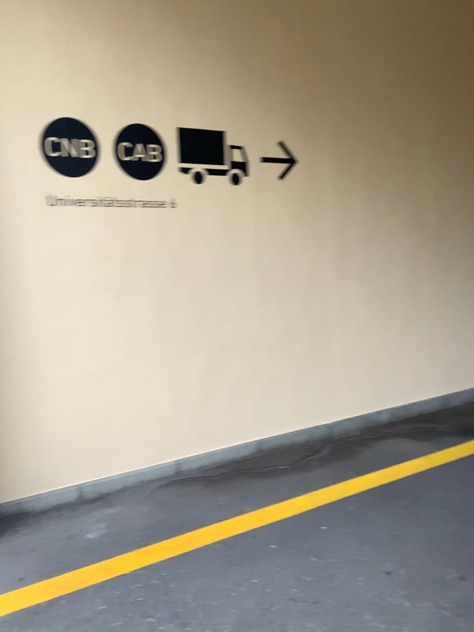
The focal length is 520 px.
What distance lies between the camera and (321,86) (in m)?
3.68

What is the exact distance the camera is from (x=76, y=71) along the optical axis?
294 centimetres

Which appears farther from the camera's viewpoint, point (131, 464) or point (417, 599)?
point (131, 464)

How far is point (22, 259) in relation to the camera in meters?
2.90

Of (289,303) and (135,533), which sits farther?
(289,303)

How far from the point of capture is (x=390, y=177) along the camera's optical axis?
405cm

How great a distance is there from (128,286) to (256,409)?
127cm

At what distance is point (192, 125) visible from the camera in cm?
328

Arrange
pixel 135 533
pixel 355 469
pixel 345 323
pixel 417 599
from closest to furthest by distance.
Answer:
pixel 417 599 < pixel 135 533 < pixel 355 469 < pixel 345 323

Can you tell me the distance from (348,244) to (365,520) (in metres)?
1.98

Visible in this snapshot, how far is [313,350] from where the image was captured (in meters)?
3.87

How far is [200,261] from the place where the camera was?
3.39m

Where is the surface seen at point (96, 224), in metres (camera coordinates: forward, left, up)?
(3.07, 0.82, 0.49)

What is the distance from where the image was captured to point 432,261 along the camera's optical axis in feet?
14.3

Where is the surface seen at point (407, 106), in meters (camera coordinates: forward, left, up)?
(4.05, -1.32, 1.57)

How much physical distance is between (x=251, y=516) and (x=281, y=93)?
268 cm

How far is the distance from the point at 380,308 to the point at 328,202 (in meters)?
0.96

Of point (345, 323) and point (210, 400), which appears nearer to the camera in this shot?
point (210, 400)

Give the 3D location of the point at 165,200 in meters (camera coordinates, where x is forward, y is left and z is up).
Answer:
(3.25, 0.44, 0.68)

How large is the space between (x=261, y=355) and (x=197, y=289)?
68 centimetres

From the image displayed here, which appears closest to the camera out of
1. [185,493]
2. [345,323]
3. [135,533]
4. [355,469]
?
[135,533]

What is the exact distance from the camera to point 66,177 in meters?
2.97

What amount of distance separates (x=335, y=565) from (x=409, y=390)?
225cm
